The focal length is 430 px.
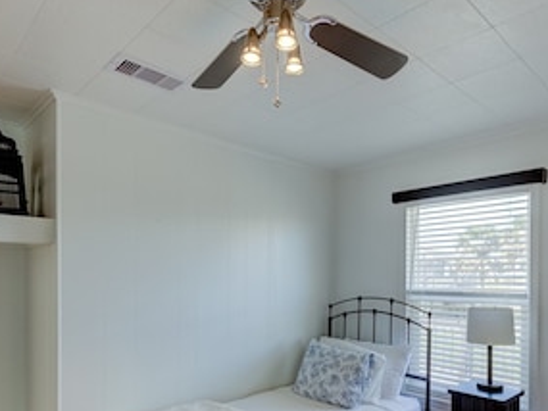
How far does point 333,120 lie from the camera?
2.92m

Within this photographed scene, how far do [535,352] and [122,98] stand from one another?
299 centimetres

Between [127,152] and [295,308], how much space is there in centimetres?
180

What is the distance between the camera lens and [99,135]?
109 inches

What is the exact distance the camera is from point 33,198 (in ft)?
9.68

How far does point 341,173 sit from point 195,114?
1683mm

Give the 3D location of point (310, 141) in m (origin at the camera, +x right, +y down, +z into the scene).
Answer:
(0.29, -0.43, 3.34)

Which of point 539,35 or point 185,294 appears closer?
point 539,35

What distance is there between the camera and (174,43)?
2.09 m

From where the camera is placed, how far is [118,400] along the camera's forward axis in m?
2.55

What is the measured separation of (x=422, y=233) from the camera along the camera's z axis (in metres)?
3.39

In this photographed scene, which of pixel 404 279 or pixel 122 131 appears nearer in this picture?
pixel 122 131

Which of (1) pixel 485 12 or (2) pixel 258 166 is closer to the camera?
(1) pixel 485 12

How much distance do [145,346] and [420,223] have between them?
224 centimetres

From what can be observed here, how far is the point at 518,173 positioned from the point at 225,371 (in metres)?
2.48

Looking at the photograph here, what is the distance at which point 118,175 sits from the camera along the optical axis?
2.81 metres

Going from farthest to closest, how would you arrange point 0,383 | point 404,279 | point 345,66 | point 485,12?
point 404,279
point 0,383
point 345,66
point 485,12

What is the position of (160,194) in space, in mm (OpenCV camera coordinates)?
(-723, -29, 2982)

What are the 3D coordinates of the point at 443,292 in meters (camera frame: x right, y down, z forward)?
(1.31, 0.69, 3.16)

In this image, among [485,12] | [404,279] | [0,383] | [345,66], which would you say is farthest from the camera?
[404,279]

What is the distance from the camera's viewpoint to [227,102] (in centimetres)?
272

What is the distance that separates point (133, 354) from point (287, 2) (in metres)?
2.17

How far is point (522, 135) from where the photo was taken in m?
2.92
